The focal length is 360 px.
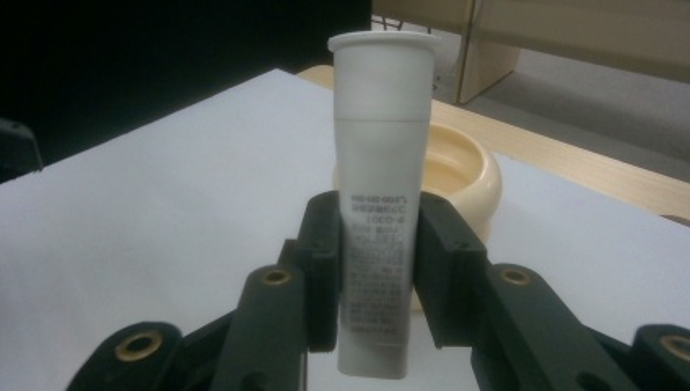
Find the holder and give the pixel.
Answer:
[467,175]

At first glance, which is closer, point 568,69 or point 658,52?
point 658,52

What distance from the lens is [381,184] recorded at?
0.083 metres

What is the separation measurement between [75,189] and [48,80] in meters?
0.372

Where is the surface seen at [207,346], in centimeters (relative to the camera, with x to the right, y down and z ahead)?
(-2.5, 2.7, 6.4)

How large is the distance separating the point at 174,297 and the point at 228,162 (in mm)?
170

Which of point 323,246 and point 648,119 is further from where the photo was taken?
point 648,119

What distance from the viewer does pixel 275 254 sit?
0.292m

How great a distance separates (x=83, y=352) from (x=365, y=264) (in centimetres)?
25.3

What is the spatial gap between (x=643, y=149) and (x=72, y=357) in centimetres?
191.9

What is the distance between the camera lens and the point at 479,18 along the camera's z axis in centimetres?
152.3

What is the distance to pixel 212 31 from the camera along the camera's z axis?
79.0 centimetres

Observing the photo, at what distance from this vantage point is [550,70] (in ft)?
6.799

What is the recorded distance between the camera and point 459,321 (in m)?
0.076

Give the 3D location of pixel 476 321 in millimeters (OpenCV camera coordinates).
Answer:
(28, 27, 74)

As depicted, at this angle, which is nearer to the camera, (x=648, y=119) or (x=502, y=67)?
(x=648, y=119)

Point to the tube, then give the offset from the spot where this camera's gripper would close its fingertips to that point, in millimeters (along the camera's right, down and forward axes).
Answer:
(379, 163), offset (-1, -14, -30)

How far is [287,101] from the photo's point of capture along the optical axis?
49.3cm

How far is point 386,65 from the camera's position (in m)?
0.077
